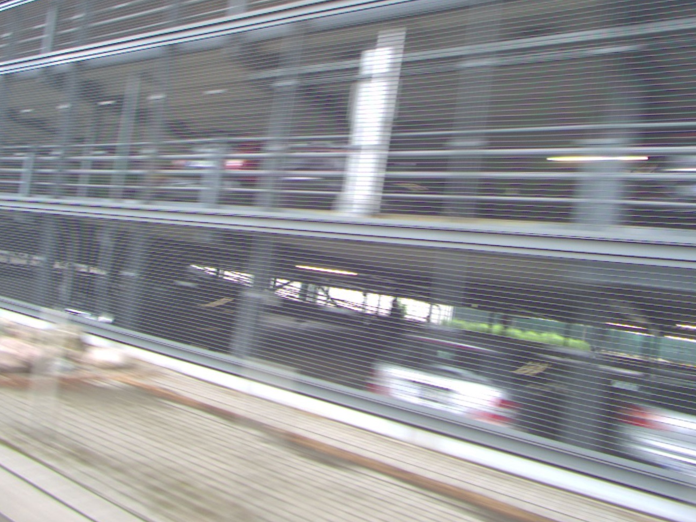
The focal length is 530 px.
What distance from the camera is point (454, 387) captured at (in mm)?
5633

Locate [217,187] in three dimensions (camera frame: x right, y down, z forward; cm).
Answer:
(-183, -98, 746)

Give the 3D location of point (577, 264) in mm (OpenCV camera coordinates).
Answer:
(2133, 32, 4912)

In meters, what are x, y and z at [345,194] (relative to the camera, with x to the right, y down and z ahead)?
(-0.03, -0.77, 6.37)

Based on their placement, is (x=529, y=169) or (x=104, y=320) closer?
(x=529, y=169)

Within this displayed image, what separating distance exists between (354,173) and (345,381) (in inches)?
214

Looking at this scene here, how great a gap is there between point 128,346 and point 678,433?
7.09 meters

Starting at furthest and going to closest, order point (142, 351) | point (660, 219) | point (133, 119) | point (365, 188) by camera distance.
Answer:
1. point (133, 119)
2. point (142, 351)
3. point (365, 188)
4. point (660, 219)

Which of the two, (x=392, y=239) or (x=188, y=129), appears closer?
(x=392, y=239)

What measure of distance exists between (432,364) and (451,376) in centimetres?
49

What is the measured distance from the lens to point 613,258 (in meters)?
4.52

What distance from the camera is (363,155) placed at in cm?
612

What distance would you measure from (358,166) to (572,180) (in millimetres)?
2204

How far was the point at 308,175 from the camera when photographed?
6656 millimetres

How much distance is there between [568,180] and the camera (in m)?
4.98

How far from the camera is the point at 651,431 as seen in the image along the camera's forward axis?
5517 millimetres

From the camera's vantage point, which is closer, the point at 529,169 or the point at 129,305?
the point at 529,169

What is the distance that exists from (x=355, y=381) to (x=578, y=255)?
685 centimetres

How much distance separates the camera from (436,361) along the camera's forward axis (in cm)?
521

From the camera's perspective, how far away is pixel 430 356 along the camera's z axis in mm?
5418

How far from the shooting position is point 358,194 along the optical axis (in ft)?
19.8

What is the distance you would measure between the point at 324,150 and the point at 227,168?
152cm

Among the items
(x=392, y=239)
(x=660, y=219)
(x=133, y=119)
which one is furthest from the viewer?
(x=133, y=119)
